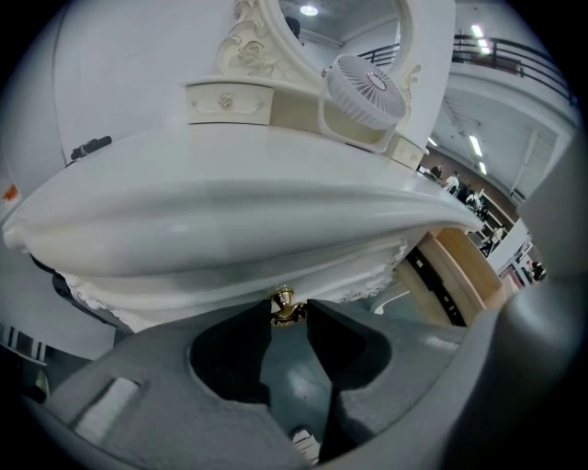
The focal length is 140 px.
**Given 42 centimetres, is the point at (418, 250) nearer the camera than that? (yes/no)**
Yes

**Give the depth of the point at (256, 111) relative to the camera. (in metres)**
0.213 metres

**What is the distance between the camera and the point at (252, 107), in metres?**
0.204 metres

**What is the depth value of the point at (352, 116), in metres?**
0.162 metres

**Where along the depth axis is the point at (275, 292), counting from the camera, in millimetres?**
103 millimetres

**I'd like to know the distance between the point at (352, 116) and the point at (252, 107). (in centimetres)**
18.2 centimetres

